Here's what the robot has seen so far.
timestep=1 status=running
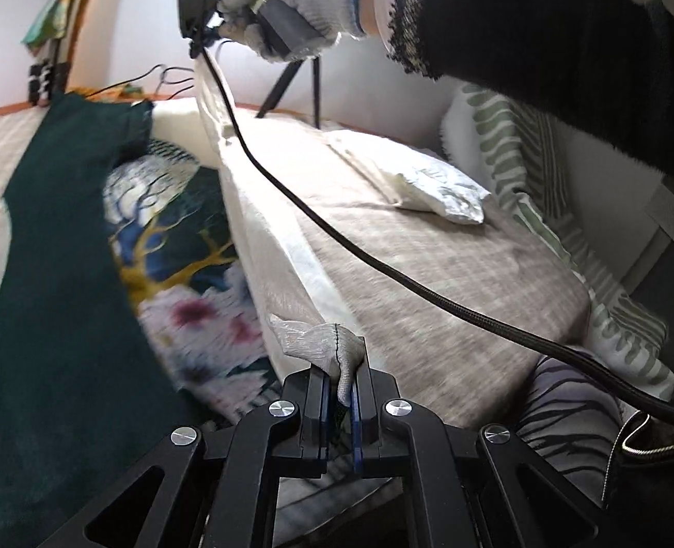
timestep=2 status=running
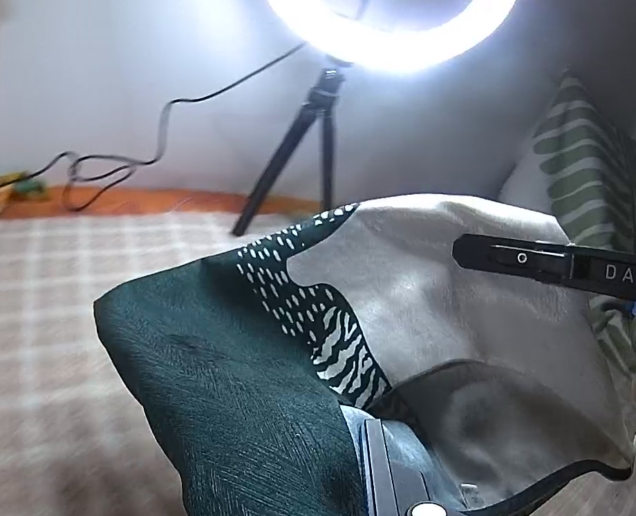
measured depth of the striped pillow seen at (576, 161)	27 inches
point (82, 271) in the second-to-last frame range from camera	6 inches
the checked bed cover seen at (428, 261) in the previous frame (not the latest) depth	12 inches
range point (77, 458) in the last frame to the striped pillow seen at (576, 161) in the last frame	33 inches
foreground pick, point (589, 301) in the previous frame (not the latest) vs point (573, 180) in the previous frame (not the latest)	point (589, 301) in the previous frame (not the latest)
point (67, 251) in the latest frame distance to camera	13 inches
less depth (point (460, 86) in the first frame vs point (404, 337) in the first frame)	point (404, 337) in the first frame
